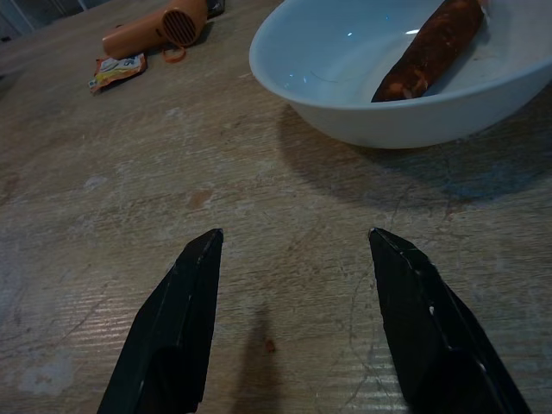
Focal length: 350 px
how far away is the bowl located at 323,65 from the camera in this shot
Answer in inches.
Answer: 8.1 inches
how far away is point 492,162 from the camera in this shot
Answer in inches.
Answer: 5.7 inches
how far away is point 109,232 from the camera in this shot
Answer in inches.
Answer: 7.9 inches
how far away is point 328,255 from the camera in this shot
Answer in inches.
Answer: 5.6 inches
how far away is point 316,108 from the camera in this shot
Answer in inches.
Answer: 5.0 inches
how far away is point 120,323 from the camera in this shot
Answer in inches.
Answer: 6.3 inches
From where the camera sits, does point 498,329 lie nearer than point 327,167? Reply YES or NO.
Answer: YES
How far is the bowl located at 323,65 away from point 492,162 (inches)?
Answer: 4.3 inches
